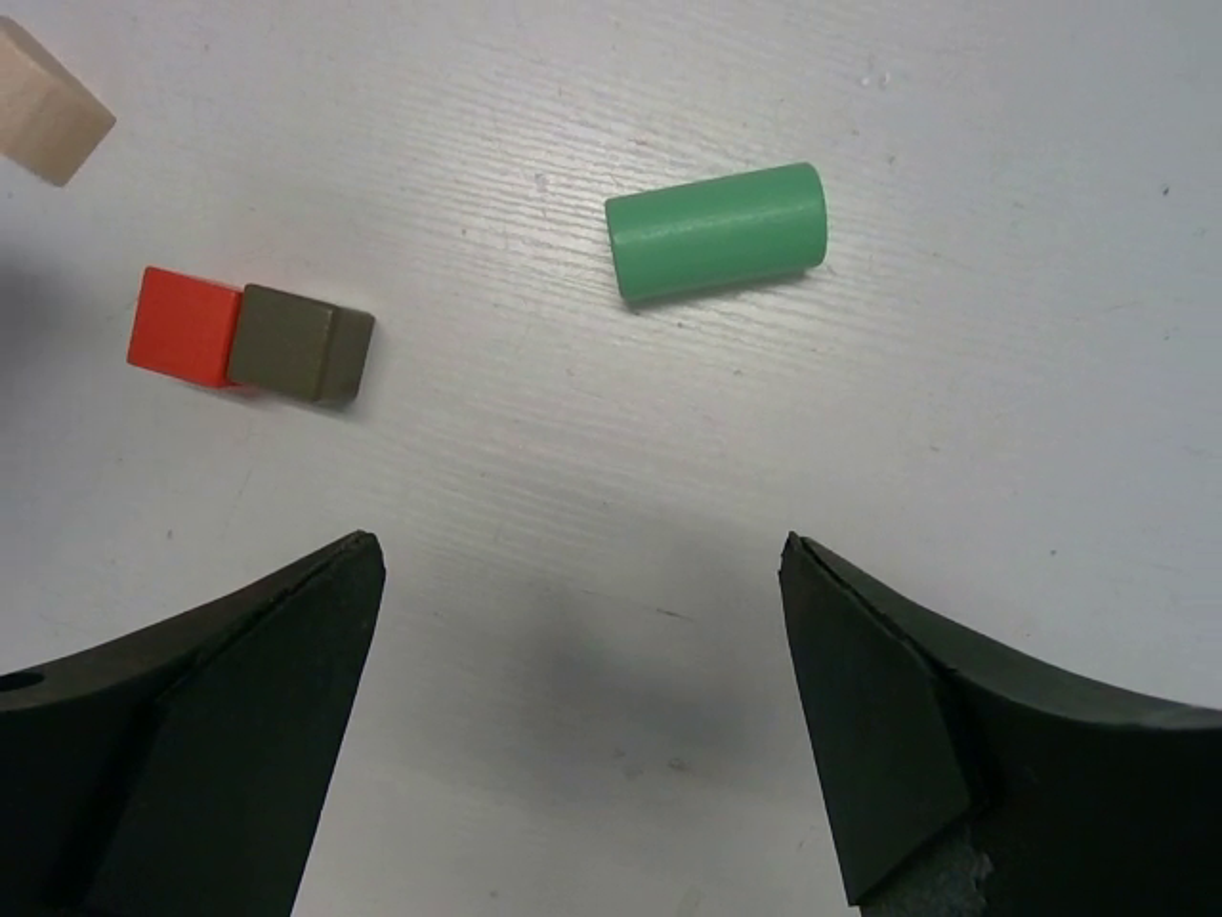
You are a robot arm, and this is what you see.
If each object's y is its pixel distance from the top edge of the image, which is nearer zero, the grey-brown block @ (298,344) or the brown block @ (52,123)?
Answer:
the brown block
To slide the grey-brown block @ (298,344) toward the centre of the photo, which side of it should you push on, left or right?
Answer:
left
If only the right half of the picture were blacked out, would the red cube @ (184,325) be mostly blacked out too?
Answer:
no
